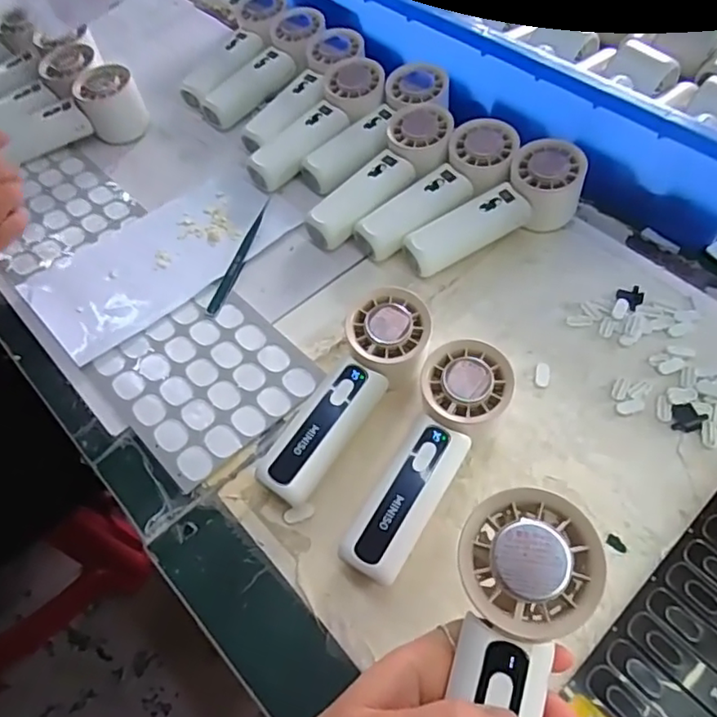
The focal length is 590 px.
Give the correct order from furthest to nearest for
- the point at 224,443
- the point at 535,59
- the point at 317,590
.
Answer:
the point at 535,59 > the point at 224,443 > the point at 317,590

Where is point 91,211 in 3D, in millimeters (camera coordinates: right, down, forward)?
(-258, -142, 570)

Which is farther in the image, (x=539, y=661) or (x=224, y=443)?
(x=224, y=443)

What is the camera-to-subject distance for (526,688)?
22.9 centimetres

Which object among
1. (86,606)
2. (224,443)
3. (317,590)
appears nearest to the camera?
(317,590)

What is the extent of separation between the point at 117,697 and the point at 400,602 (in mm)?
873

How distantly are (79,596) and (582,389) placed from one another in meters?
0.918

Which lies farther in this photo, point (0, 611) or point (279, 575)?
point (0, 611)

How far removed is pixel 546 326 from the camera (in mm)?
457

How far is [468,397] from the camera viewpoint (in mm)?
364

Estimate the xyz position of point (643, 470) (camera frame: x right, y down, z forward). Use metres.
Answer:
(0.188, 0.074, 0.390)

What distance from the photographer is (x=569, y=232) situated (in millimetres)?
512

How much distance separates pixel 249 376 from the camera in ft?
1.455

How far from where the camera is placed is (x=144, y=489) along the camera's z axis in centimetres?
40.1

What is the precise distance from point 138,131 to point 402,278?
13.90 inches

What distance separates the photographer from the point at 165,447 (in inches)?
16.27

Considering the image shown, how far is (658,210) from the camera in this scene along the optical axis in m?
0.515

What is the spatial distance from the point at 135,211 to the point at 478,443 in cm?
38.6

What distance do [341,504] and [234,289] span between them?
0.211 metres

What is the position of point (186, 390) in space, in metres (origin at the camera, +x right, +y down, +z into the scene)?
(-0.128, 0.024, 0.440)

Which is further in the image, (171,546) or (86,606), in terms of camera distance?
(86,606)

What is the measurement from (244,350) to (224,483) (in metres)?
0.109

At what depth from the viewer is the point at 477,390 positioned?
0.366 meters
